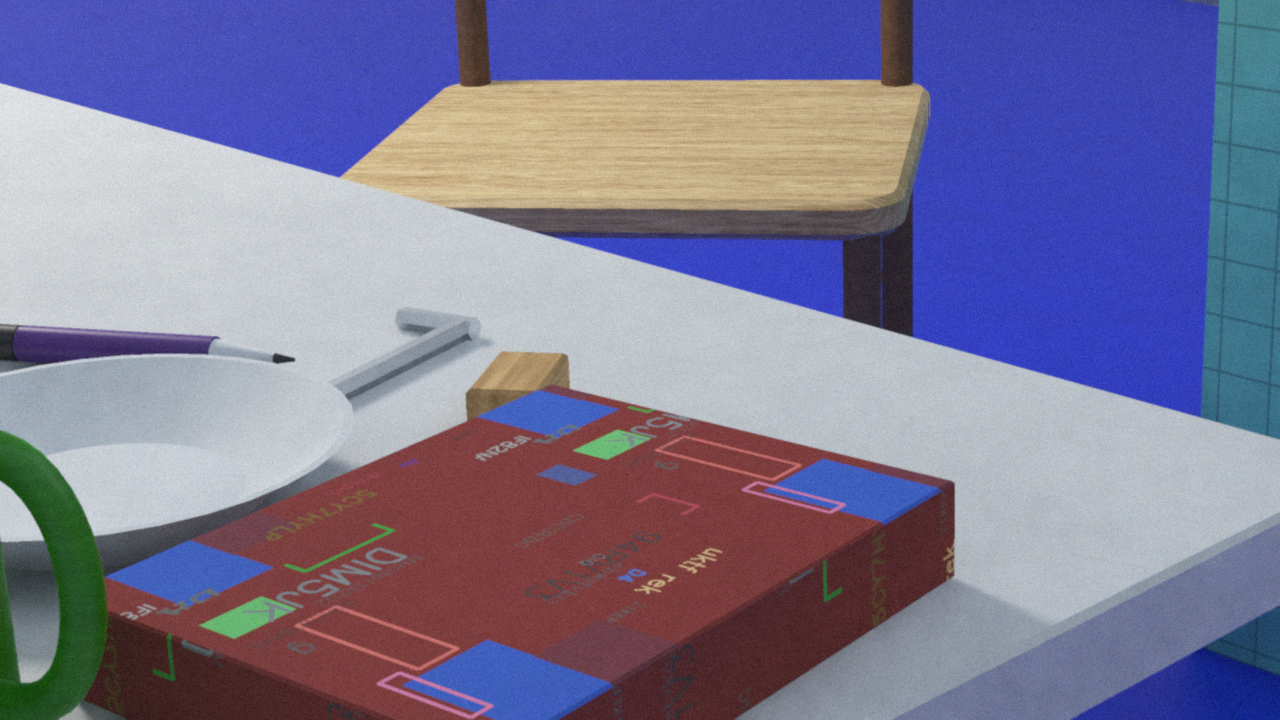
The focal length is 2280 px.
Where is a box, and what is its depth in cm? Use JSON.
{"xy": [531, 577], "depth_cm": 55.0}
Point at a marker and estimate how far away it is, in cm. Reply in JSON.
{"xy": [114, 344], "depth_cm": 79.4}
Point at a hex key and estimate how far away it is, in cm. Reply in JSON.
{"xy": [412, 352], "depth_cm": 78.6}
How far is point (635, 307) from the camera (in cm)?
84.5
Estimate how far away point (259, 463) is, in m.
0.690
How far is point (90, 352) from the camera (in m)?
0.796
